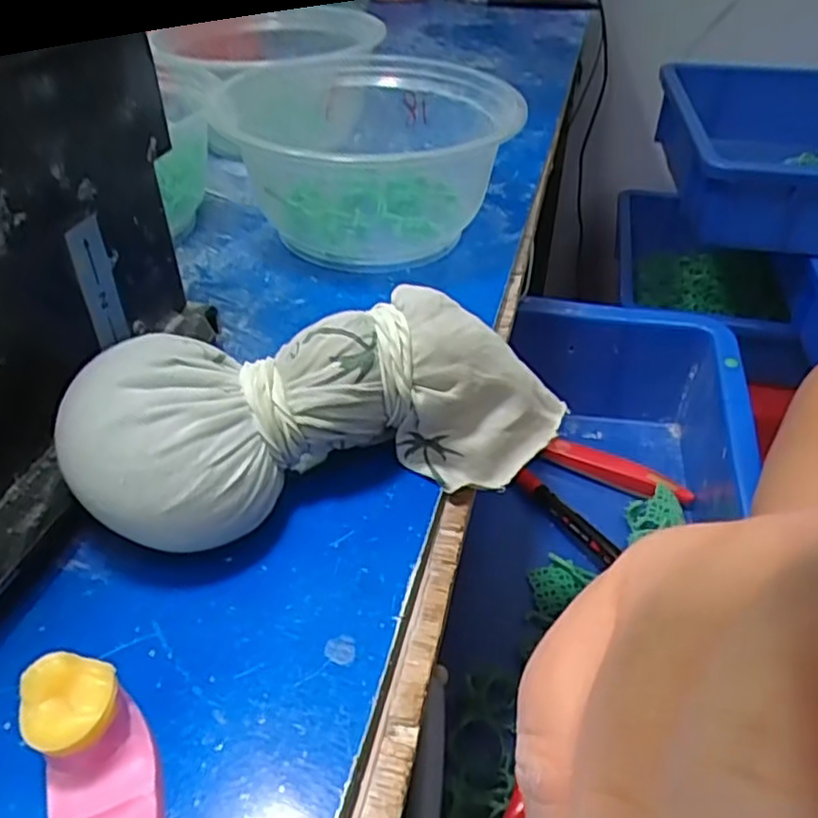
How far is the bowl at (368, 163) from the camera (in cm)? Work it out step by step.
Edge pixels: (211, 122), (526, 122)
Physical span ≈ 15.2 cm
Span in pixels = 526 - 211 = 315 px
Focal length ≈ 700 px
Distance from the camera = focal length * physical span / span in pixels = 700 * 15.2 / 315 = 33.8 cm
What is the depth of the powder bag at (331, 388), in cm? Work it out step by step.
Edge pixels: (57, 465), (529, 368)
Physical span ≈ 14.3 cm
Span in pixels = sqrt((529 - 57)^2 + (465 - 368)^2) = 482 px
Distance from the camera = focal length * physical span / span in pixels = 700 * 14.3 / 482 = 20.8 cm
